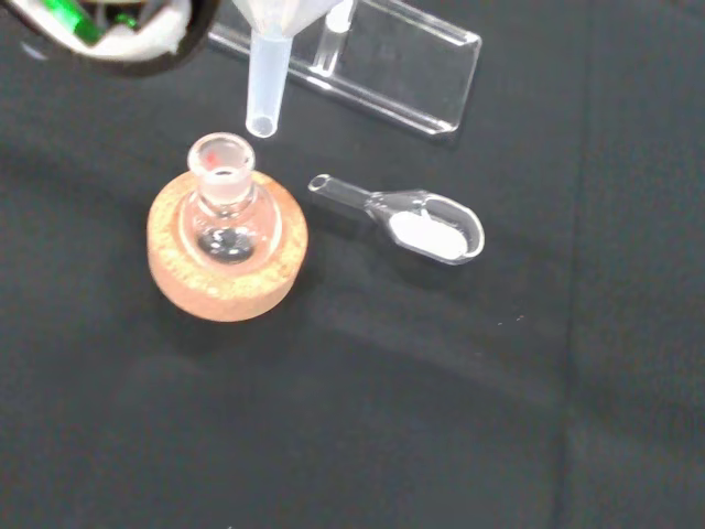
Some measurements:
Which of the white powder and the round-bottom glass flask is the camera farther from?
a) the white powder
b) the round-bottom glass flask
a

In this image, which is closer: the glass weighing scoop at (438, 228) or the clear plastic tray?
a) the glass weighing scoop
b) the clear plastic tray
a

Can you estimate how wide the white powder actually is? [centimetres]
1.9 centimeters

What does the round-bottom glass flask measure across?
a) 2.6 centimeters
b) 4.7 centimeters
b

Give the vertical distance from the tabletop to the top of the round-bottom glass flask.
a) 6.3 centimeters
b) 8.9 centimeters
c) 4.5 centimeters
b

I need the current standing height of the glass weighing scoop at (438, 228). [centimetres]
2.5 centimeters

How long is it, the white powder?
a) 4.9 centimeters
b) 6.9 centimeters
a

